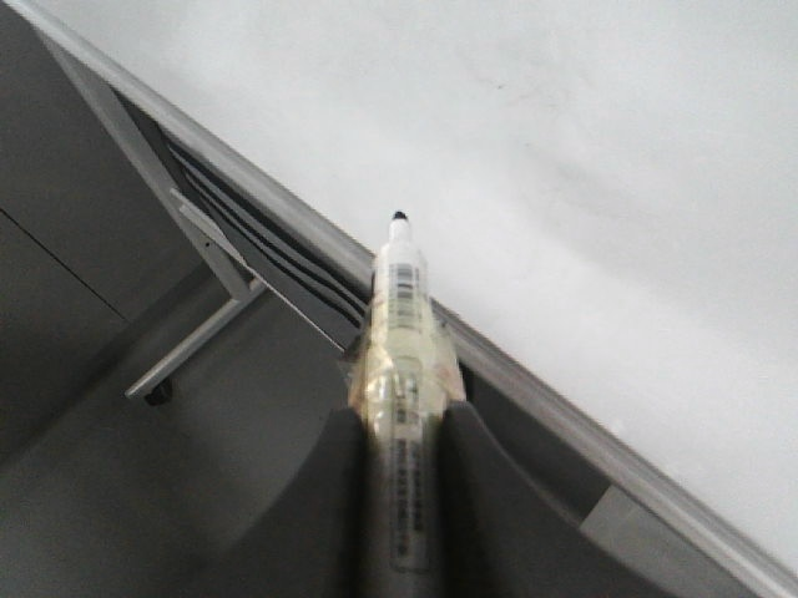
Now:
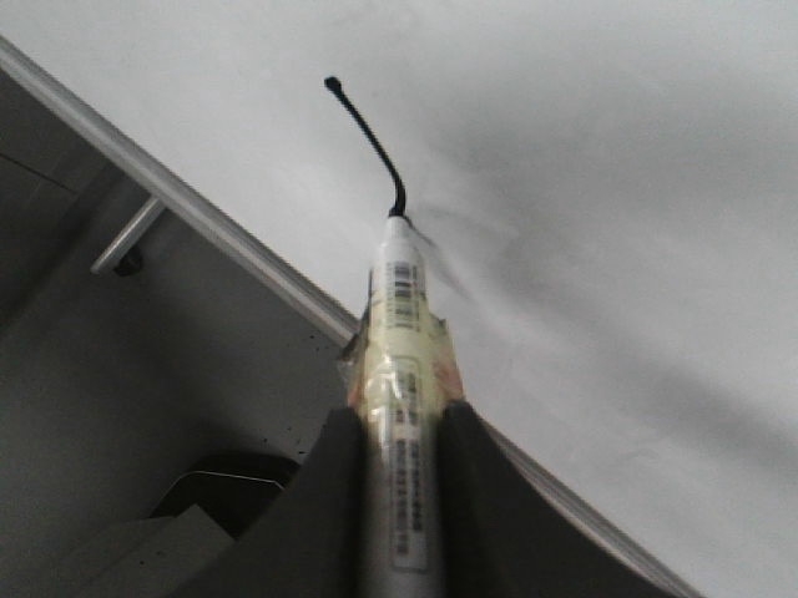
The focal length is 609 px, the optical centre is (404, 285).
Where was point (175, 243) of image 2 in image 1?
[207, 376]
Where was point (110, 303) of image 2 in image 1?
[133, 430]
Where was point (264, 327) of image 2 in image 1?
[282, 463]
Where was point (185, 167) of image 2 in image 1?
[350, 217]
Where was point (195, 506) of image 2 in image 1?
out of view
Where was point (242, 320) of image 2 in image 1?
[260, 455]
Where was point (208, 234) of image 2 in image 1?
[354, 269]
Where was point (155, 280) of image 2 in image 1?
[181, 411]
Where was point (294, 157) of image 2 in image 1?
[448, 196]
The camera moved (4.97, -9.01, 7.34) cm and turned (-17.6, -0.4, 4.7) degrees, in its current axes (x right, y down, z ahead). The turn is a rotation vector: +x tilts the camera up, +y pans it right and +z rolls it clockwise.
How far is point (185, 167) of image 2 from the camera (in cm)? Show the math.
In image 1: (350, 217)
Lens distortion: small
With the camera's turn undone = (350, 217) rotated by (17.6, 0.4, -4.7) degrees = (336, 20)
Parallax in x = 336 - 185 = 151 px
Pixels from centre = 336 - 404 = -68 px
Depth = (focal length * move right - pixels from centre * move ahead) / parallax = (609 * 4.97 - (-68) * 7.34) / 151 = (3026.73 - (-499.12)) / 151 = 3525.85 / 151 = 23.3 cm
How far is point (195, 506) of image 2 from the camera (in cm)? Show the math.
In image 1: out of view, so can't triangulate
Estimated depth: about 93.0 cm
